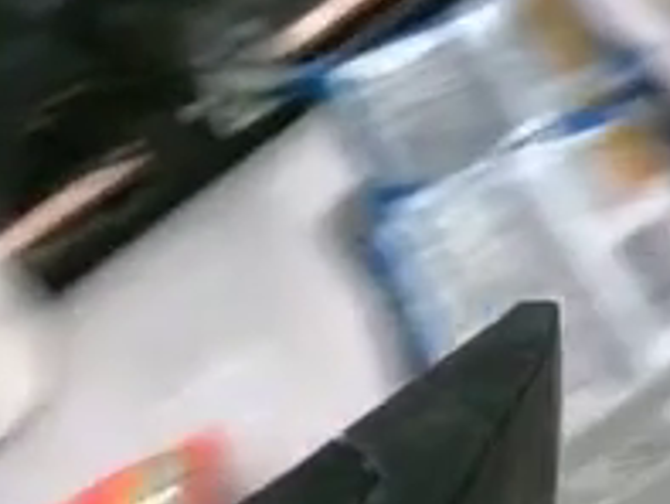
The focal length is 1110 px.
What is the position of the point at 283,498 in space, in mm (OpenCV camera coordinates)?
(-3, 15, 70)

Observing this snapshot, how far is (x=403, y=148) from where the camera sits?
1.338 feet

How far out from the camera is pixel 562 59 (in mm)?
385

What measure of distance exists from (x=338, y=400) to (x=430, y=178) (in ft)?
0.42

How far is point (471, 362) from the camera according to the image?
89 mm

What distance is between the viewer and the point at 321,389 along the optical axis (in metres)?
0.51

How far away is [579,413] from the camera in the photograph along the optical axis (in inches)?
12.36

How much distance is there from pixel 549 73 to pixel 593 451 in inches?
6.42

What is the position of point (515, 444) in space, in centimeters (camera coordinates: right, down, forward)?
(1.3, 1.4, 8.2)

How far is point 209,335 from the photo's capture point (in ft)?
1.99

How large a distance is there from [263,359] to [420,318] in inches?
8.54

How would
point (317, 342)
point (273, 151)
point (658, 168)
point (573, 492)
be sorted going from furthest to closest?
1. point (273, 151)
2. point (317, 342)
3. point (658, 168)
4. point (573, 492)

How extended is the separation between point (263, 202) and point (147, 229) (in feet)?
0.35

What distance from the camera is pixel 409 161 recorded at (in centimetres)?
40.8

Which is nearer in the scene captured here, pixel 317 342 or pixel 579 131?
pixel 579 131

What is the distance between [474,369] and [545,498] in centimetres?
1.5

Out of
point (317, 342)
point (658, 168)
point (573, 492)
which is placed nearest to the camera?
point (573, 492)

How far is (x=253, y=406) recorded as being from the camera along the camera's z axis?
0.53 meters

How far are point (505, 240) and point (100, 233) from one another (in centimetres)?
47.4

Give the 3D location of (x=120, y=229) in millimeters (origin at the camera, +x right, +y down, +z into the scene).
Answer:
(-131, -16, 765)

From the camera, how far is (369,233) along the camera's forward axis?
422 millimetres

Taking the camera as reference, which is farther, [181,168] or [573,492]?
[181,168]
